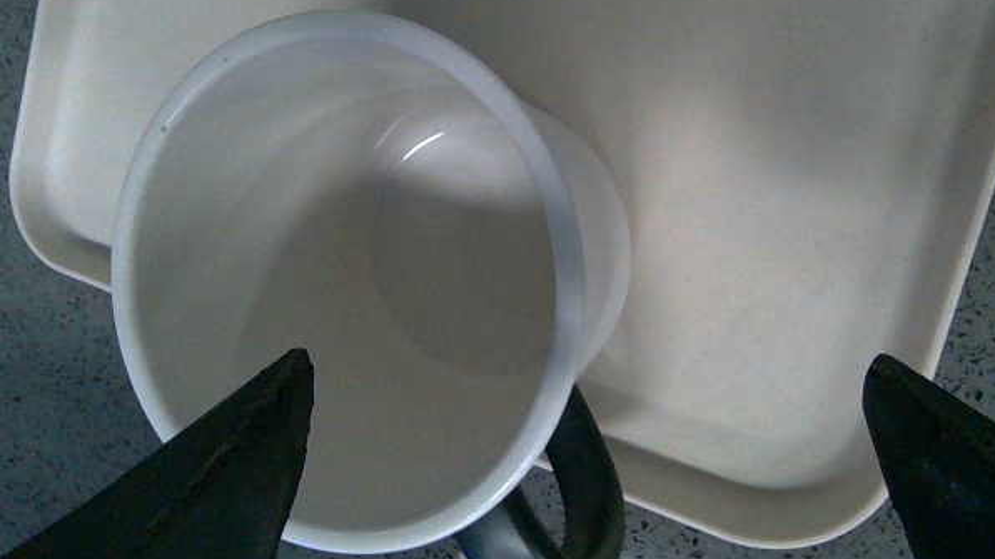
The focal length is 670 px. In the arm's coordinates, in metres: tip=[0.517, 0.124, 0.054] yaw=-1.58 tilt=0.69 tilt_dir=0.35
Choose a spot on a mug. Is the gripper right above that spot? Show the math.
Mug: pixel (343, 191)
Going straight down, the gripper lands at: (591, 369)
Gap right in the image ≈ -0.083 m
Gap up in the image ≈ 0.041 m
Image right, in the arm's axes = (cos(yaw), sin(yaw)) = (cos(-1.58), sin(-1.58)) = (-0.009, -1.000)
Image up, in the arm's axes = (-sin(yaw), cos(yaw)) = (1.000, -0.009)
Move = gap right × image right + gap up × image up = -0.083 × (-0.009, -1.000) + 0.041 × (1.000, -0.009) = (0.042, 0.083) m
New position = tip + move = (0.517, 0.124) + (0.042, 0.083) = (0.559, 0.207) m
Length of the move = √(0.042² + 0.083²) = 0.093 m
Lined up (within 0.02 m)? 0.093 ≥ 0.02, so no
